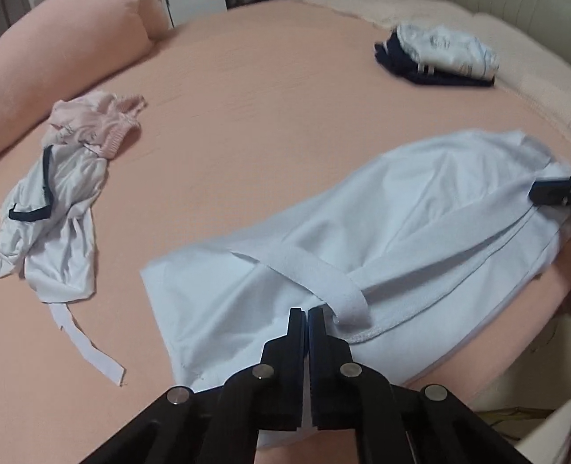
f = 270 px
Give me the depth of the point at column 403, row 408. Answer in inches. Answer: 2.3
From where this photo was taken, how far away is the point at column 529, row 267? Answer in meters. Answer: 0.138
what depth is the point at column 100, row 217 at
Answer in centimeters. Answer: 25.5
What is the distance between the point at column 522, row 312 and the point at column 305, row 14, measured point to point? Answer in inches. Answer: 37.5
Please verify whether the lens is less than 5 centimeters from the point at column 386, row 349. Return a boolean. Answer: False
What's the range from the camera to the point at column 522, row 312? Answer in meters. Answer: 0.149
